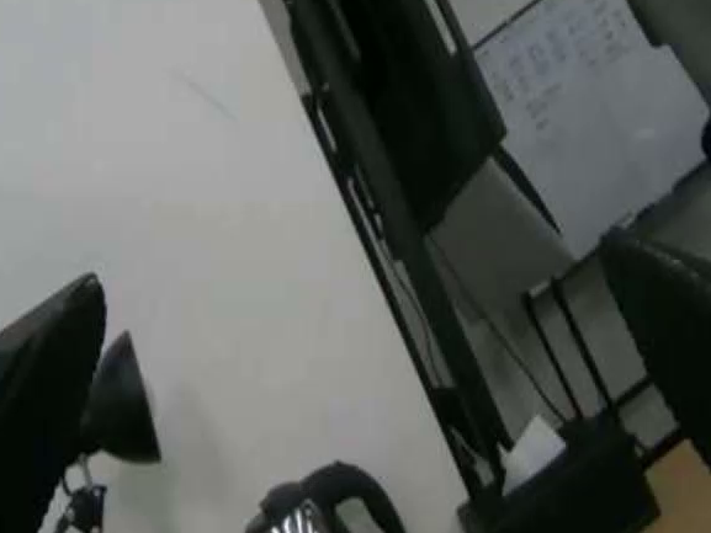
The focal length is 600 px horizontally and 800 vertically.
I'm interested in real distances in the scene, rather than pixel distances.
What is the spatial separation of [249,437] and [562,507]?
0.40m

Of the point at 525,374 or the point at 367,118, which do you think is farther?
the point at 525,374

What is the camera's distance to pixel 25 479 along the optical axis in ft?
0.29

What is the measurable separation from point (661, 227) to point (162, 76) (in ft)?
8.88

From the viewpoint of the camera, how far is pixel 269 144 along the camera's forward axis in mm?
864

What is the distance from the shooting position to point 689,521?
71.2 centimetres

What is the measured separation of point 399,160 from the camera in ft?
3.56

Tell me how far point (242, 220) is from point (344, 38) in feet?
1.06

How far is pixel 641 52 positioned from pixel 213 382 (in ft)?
8.67

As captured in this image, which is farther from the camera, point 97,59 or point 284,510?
point 97,59

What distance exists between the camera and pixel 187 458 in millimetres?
809

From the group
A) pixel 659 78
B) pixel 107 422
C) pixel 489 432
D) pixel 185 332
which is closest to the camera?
pixel 107 422

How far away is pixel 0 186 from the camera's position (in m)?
0.82

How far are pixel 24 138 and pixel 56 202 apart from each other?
0.299 ft

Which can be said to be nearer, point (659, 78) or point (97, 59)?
point (97, 59)

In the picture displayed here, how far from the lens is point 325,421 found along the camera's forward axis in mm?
830

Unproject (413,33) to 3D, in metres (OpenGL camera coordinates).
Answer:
(0.085, 0.262, -0.891)

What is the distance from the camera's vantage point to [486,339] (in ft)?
9.85

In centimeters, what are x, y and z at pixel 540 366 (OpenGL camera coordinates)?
(86.9, -35.1, -296.2)

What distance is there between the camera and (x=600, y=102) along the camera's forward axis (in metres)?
2.80

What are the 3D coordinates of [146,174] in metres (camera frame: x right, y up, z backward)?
(-0.308, 0.101, -0.845)

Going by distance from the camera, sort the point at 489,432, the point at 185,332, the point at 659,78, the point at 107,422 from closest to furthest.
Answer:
the point at 107,422 → the point at 185,332 → the point at 489,432 → the point at 659,78

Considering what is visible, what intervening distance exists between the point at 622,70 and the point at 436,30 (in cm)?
228.5
